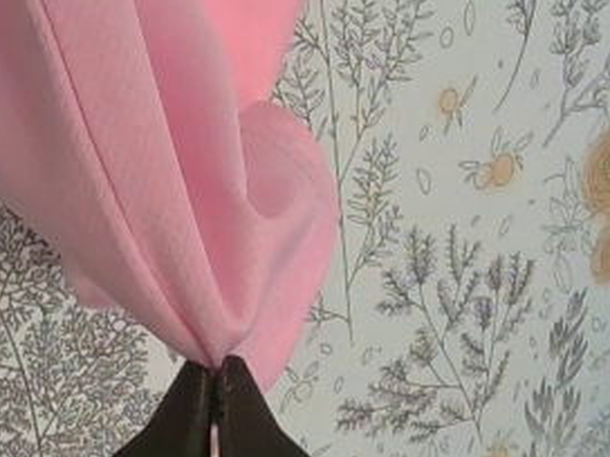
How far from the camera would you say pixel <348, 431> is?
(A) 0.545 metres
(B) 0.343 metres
B
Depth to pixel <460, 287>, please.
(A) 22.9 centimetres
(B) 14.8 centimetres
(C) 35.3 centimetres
C
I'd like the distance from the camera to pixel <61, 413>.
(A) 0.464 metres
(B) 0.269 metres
B
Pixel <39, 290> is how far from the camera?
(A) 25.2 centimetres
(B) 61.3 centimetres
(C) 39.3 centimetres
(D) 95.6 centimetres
A
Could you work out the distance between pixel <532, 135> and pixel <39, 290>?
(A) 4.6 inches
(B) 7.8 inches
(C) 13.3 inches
B
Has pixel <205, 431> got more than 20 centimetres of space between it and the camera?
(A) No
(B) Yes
A
